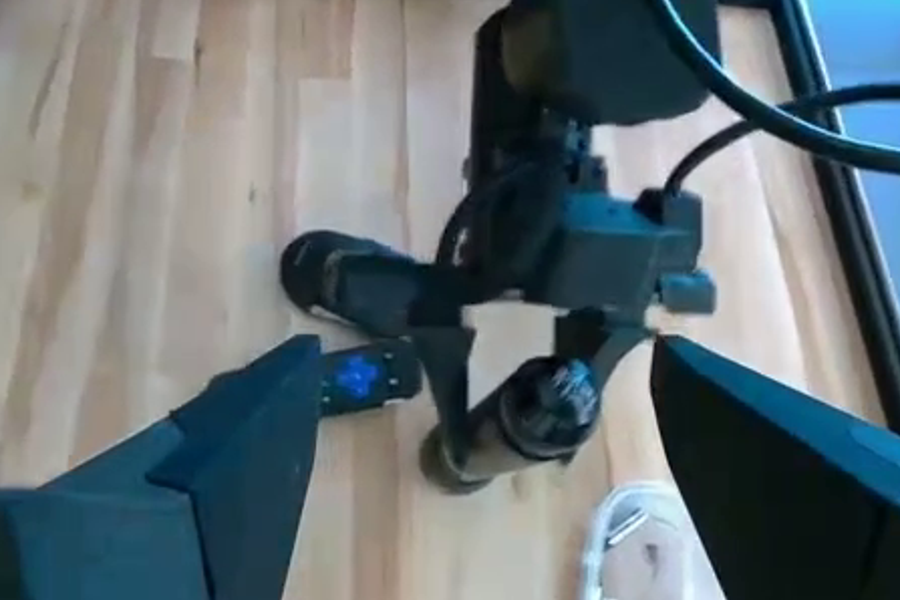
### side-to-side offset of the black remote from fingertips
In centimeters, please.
5.8 centimetres left

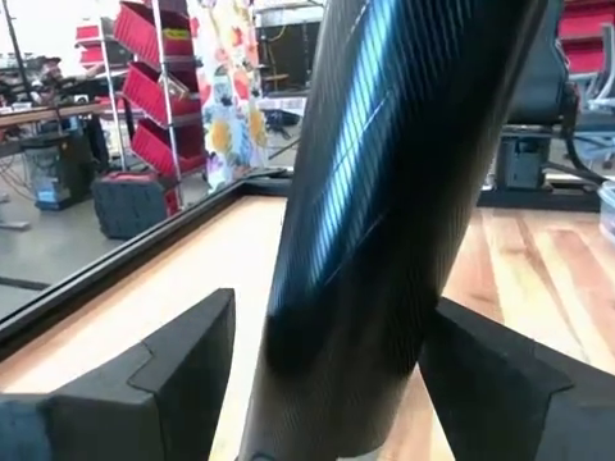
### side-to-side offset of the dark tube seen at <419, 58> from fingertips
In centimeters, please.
1.2 centimetres right

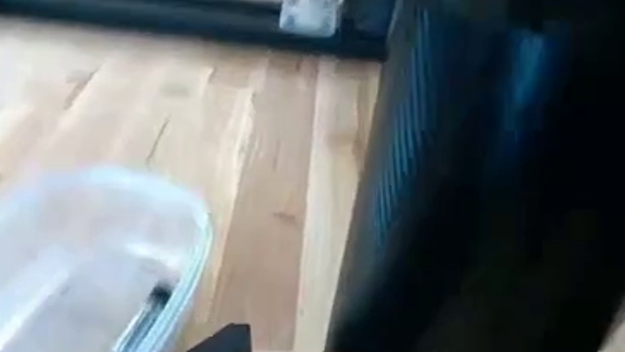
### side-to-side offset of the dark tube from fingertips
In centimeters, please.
1.4 centimetres right

